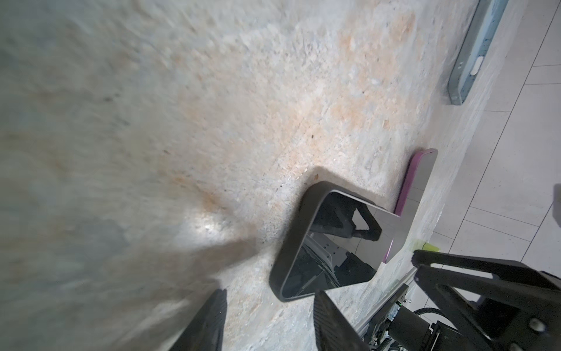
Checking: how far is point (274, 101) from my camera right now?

84 mm from the camera.

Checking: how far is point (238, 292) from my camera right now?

106 mm from the camera.

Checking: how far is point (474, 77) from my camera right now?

257 mm from the camera.

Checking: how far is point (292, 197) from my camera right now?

112 mm from the camera.

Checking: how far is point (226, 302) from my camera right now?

90 mm from the camera.

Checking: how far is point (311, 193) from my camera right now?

115 mm from the camera.

